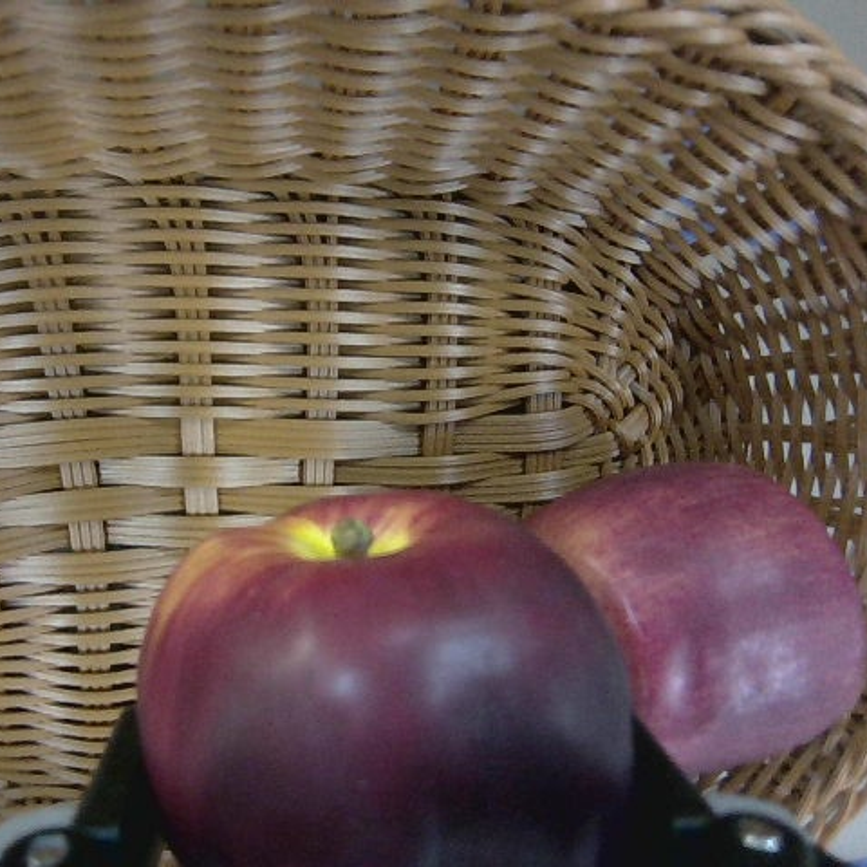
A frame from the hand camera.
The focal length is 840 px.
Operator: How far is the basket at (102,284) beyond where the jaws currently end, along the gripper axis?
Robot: 6 cm.
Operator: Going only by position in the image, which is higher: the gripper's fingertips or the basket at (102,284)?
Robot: The basket at (102,284).
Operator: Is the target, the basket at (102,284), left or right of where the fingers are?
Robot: Left.
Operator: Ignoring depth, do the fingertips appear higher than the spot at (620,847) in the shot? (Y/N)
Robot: Y.
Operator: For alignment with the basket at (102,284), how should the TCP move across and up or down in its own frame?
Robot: Left: 6 cm, up: 9 cm.
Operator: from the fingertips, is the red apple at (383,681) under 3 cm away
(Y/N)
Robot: N.
